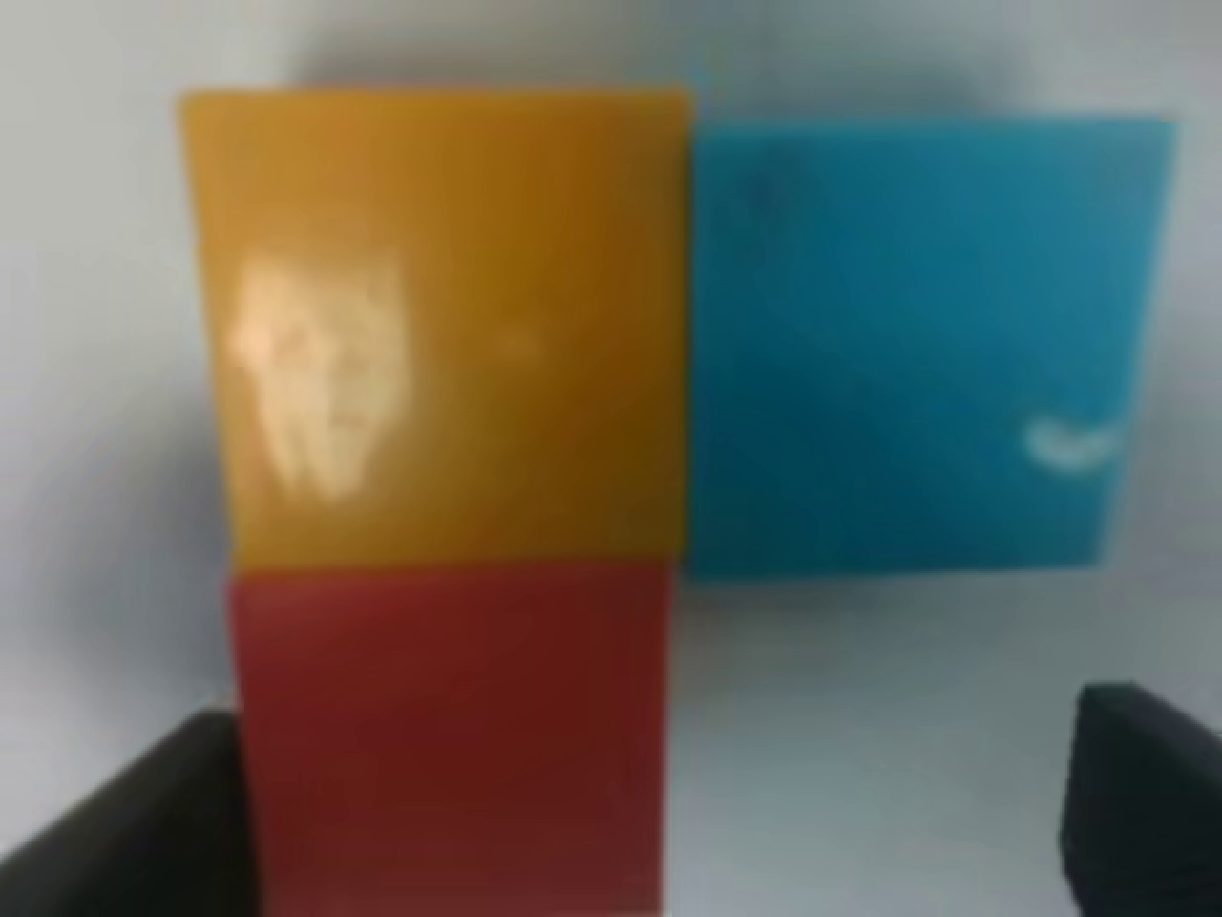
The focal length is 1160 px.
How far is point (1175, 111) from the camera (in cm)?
13.3
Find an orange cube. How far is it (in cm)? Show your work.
Location: (449, 323)
Edges: (210, 331), (684, 327)
Size in the image = √((684 − 210)² + (331 − 327)²) = 474 px
Actual size ≈ 4.0 cm
Distance from the camera = focal length × actual size ÷ size in the image = 1160 × 4.0 ÷ 474 = 9.8 cm
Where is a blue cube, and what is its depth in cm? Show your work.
Location: (917, 344)
Edges: (925, 569), (936, 120)
Size in the image = √((936 − 925)² + (569 − 120)²) = 449 px
Actual size ≈ 4.0 cm
Distance from the camera = focal length × actual size ÷ size in the image = 1160 × 4.0 ÷ 449 = 10.3 cm
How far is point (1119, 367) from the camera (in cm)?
10.6
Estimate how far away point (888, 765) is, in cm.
15.3
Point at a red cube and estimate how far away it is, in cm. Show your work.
Location: (449, 738)
Edges: (243, 739), (663, 739)
Size in the image = 663 − 243 = 420 px
Actual size ≈ 3.9 cm
Distance from the camera = focal length × actual size ÷ size in the image = 1160 × 3.9 ÷ 420 = 10.8 cm
